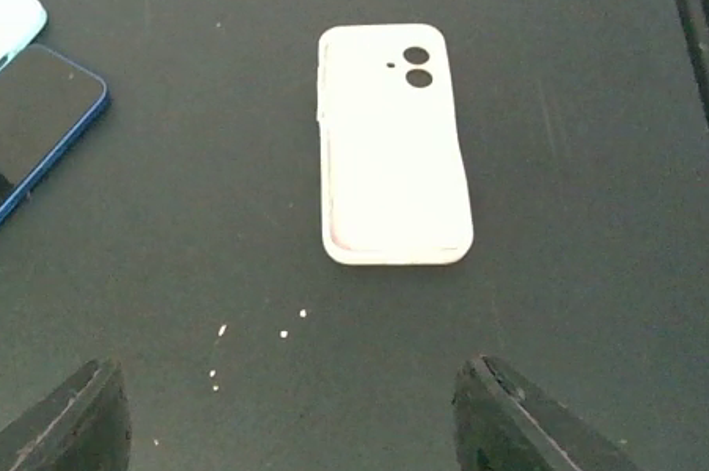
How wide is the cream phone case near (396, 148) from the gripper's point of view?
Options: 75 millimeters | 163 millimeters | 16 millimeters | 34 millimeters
75 millimeters

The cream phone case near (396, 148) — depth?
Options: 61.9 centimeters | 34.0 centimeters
34.0 centimeters

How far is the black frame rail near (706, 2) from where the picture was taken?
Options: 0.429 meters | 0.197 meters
0.429 meters

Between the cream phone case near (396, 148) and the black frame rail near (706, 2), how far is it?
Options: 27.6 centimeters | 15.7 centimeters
27.6 centimeters

